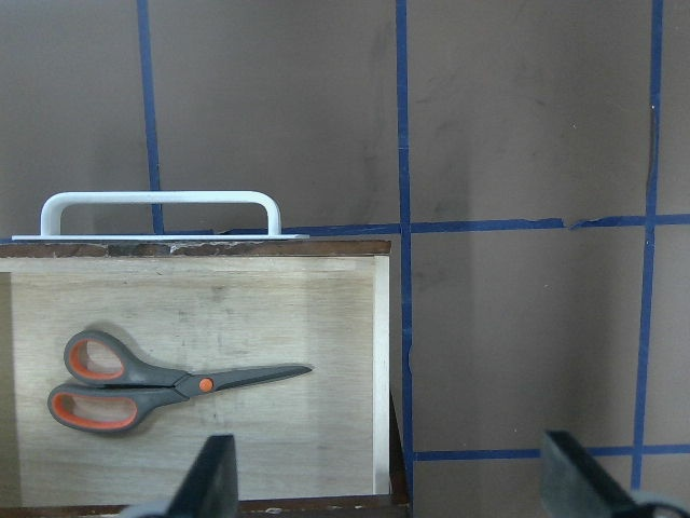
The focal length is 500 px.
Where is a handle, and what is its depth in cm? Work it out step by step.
Pixel: (113, 366)
Endpoints: (67, 343), (153, 386)
Apparent size = sqrt((153 - 67)^2 + (386 - 343)^2) = 96 px
Physical size: about 7.4 cm
Depth = focal length * physical size / apparent size = 500 * 7.4 / 96 = 38.5 cm
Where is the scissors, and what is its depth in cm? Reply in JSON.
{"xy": [123, 391], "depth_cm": 38.1}
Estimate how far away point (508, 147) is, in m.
0.481
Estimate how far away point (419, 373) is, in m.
0.512
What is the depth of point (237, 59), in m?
0.475
